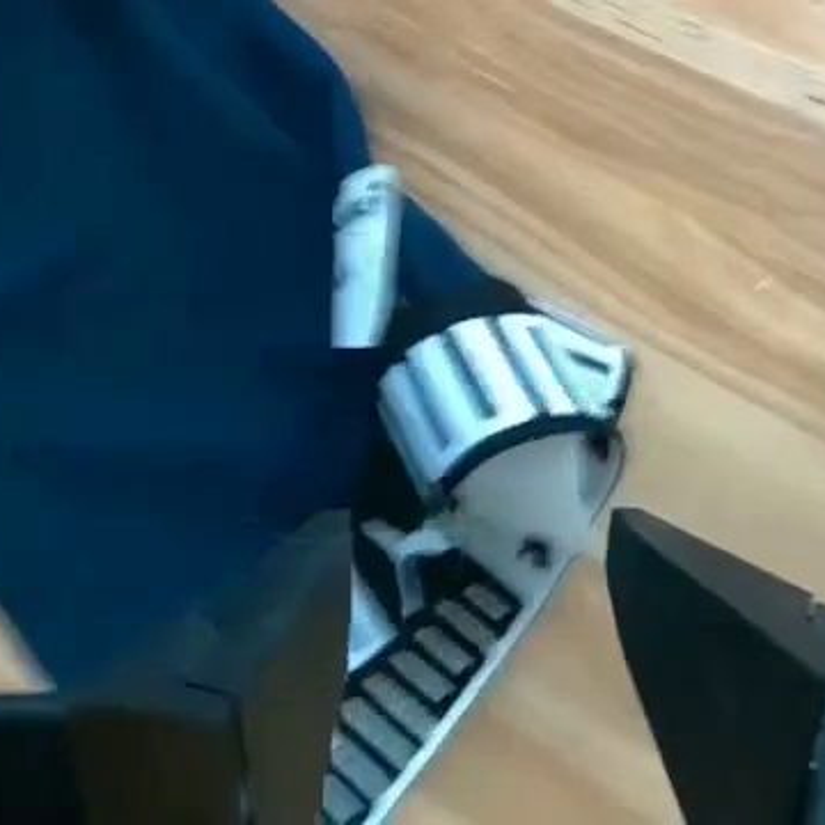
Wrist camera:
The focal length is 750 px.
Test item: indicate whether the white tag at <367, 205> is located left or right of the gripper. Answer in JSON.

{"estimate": "left"}

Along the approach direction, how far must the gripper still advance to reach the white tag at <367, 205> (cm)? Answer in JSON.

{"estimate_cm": 10.7}

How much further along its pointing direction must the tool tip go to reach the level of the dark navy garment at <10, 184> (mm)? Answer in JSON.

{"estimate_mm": 156}

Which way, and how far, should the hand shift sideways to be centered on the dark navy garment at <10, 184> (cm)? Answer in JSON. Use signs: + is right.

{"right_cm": -14.2}

